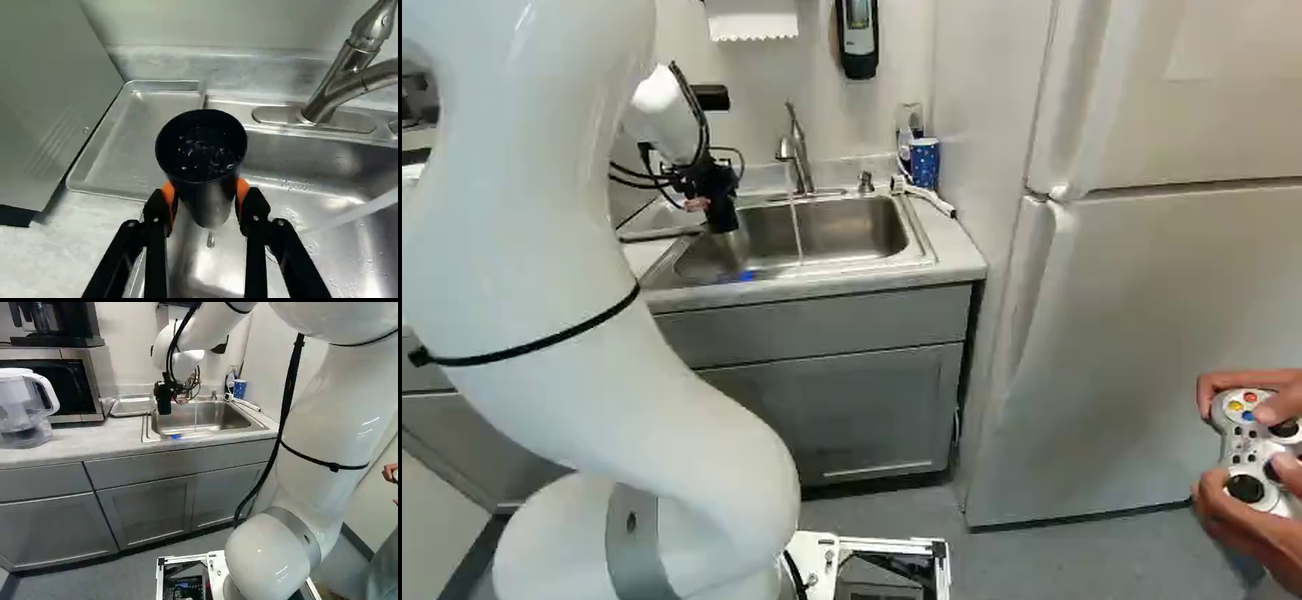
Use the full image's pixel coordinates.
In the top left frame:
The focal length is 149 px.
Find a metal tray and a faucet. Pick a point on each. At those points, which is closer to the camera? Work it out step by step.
Metal tray: pixel (103, 167), depth ≈ 32.0 cm
Faucet: pixel (339, 84), depth ≈ 23.3 cm
Comparison: 23.3 < 32.0
Closer to the camera: faucet
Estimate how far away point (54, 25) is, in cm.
23.1
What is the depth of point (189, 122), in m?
0.13
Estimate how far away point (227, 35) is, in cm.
32.5
